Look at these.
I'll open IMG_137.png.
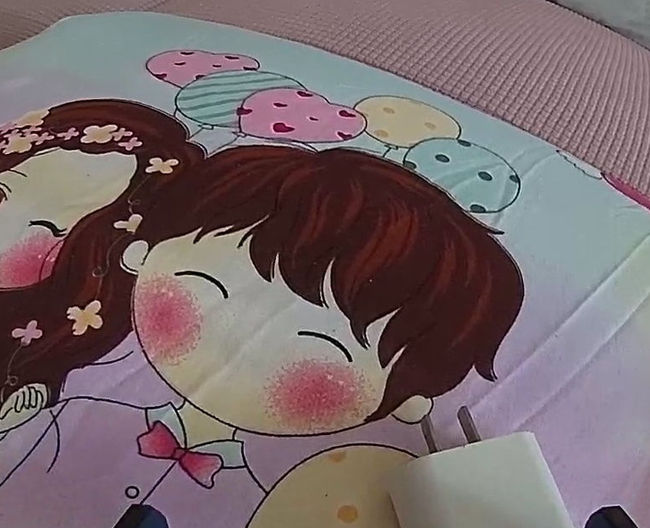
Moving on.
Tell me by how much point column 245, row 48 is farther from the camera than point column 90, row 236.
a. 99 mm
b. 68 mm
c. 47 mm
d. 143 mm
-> d. 143 mm
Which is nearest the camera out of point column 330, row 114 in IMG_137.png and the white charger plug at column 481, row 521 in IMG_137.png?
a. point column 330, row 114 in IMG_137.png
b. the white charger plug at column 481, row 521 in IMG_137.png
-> b. the white charger plug at column 481, row 521 in IMG_137.png
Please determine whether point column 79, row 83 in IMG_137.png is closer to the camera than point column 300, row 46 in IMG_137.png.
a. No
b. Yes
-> b. Yes
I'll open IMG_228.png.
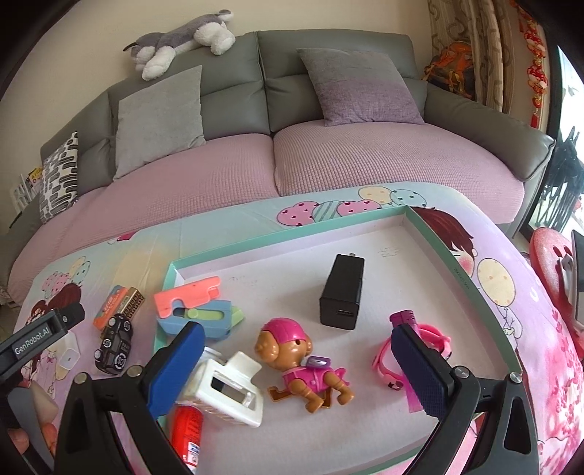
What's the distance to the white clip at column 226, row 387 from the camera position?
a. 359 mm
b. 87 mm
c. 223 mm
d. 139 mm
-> d. 139 mm
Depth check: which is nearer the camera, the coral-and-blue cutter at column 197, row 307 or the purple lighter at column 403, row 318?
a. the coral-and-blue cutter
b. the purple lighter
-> b. the purple lighter
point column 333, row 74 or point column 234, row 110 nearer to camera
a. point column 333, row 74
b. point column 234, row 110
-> a. point column 333, row 74
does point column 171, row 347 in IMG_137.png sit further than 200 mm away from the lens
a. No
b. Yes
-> a. No
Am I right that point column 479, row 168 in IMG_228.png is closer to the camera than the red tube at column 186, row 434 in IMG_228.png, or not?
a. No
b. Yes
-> a. No
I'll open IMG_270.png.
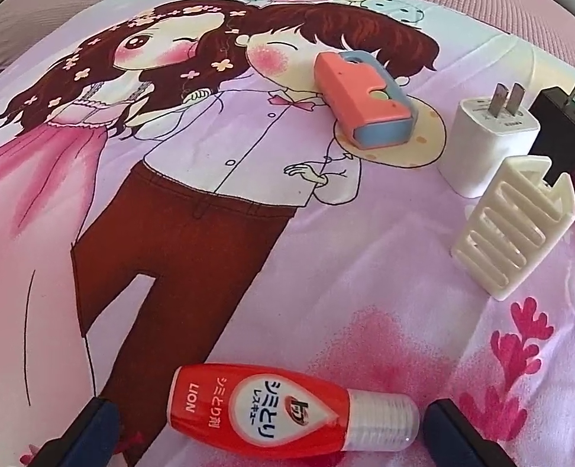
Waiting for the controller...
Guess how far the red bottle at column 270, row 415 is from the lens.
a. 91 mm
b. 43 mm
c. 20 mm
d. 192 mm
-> a. 91 mm
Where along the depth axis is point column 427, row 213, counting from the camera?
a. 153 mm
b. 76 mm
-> a. 153 mm
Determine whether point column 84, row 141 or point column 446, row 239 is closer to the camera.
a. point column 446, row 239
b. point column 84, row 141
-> a. point column 446, row 239
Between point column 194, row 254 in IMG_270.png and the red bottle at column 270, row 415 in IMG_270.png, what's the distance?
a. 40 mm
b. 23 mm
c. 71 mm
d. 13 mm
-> c. 71 mm
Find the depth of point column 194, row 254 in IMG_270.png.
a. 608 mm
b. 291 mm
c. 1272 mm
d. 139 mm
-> d. 139 mm
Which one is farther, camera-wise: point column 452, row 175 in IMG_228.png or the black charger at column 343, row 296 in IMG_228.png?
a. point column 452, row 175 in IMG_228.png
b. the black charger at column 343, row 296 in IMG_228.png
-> a. point column 452, row 175 in IMG_228.png
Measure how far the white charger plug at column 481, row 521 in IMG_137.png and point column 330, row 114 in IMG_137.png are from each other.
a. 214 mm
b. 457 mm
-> a. 214 mm
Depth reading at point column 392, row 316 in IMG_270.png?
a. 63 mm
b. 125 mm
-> b. 125 mm
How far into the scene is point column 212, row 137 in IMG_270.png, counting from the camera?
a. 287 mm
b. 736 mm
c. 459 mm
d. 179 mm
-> d. 179 mm
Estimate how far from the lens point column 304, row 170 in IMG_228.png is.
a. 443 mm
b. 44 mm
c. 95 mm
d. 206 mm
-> a. 443 mm
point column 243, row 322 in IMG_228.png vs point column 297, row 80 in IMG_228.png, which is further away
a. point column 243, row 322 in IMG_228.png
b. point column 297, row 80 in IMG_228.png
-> b. point column 297, row 80 in IMG_228.png
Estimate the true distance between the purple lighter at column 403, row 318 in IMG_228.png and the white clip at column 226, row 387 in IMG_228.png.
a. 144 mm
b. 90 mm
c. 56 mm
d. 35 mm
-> a. 144 mm
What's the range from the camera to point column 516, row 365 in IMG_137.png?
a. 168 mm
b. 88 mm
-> a. 168 mm
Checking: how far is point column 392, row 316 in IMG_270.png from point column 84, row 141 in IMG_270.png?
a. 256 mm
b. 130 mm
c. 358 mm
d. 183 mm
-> d. 183 mm
